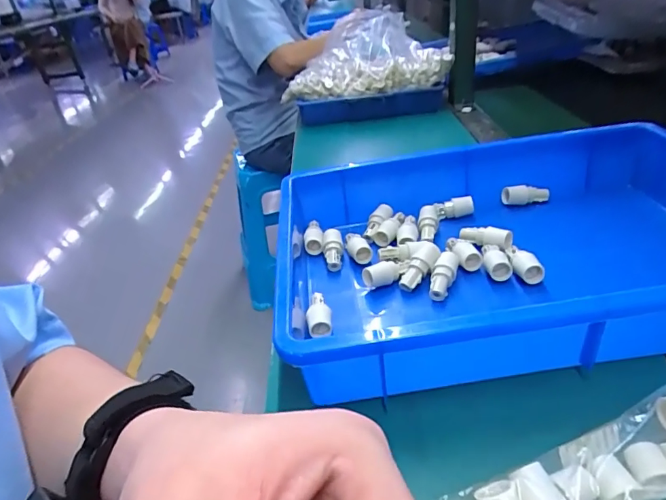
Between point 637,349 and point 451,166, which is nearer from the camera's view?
point 637,349

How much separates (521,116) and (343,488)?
1148 mm

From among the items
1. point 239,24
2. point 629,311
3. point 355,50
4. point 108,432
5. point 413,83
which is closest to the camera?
point 108,432

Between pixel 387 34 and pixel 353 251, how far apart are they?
0.724m

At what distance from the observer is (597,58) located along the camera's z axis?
103.8 cm

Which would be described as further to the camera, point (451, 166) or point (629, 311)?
point (451, 166)

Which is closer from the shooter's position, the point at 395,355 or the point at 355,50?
the point at 395,355

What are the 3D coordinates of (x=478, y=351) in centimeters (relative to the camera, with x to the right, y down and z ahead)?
(9.7, 6.8, 30.9)

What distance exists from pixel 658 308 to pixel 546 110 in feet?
3.036

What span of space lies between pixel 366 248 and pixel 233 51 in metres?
1.067

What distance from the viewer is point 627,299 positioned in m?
0.299

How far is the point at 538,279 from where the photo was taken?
1.392ft

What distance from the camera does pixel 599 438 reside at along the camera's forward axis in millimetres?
274

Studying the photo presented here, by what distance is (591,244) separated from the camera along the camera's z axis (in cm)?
52.6

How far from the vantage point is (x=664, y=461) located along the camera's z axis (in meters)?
0.259

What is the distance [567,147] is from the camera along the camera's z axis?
0.529 m

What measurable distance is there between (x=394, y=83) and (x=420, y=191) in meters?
0.421

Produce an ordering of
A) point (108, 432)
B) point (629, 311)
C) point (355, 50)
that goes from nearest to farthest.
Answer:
point (108, 432)
point (629, 311)
point (355, 50)

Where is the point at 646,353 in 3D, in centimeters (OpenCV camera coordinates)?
(23.2, 7.6, 34.0)

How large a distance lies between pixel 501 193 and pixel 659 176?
0.579ft

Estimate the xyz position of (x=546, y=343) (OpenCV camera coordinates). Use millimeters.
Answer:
(143, 63, 308)

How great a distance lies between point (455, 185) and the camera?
0.562 metres

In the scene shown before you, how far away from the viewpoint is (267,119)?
1324mm
